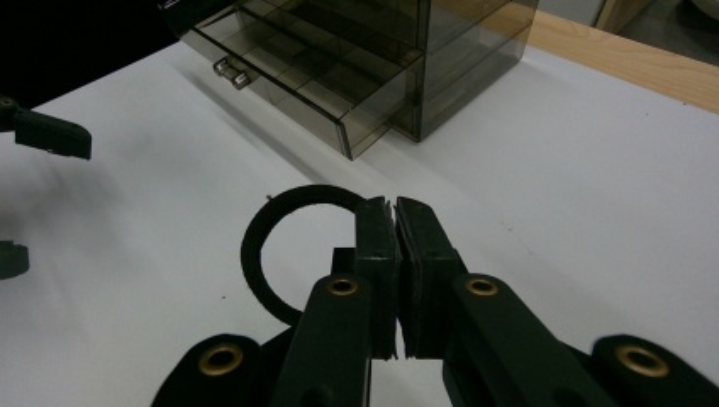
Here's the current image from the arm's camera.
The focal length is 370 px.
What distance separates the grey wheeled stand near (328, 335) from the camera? No grey wheeled stand in view, so I can't say.
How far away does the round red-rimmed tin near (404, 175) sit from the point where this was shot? I can't find the round red-rimmed tin in this picture.
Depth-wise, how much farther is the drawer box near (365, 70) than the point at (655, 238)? 54 millimeters
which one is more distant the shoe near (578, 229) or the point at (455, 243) The camera can't see the shoe from here.
